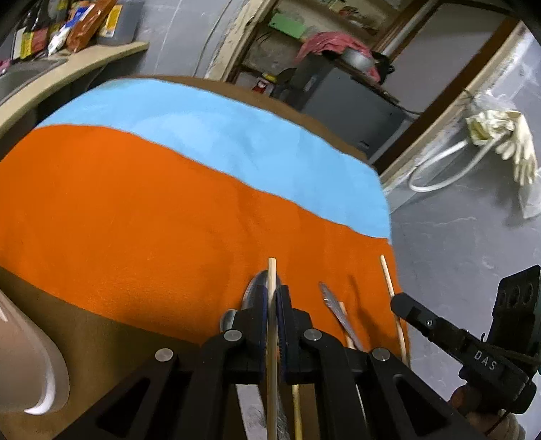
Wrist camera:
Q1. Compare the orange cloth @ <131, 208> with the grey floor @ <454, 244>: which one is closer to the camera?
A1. The closer one is the orange cloth.

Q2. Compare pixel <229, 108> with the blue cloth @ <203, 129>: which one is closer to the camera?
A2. The closer one is the blue cloth @ <203, 129>.

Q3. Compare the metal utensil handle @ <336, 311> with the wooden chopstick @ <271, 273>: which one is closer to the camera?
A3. The closer one is the wooden chopstick.

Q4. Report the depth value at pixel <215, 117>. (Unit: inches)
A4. Maybe 9.5 inches.

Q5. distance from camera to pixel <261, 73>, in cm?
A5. That's 150.6 centimeters.

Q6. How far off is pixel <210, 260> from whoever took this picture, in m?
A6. Roughly 0.154 meters from the viewpoint.

